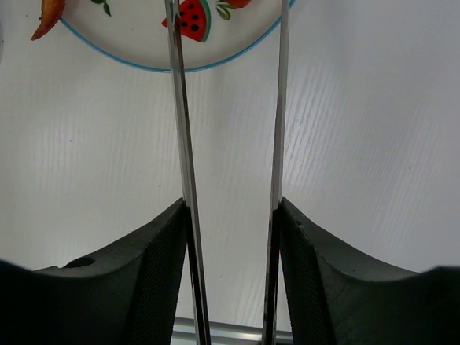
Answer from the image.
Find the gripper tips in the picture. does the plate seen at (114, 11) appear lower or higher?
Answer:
Higher.
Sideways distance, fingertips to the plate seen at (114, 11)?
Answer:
8.8 centimeters to the left.
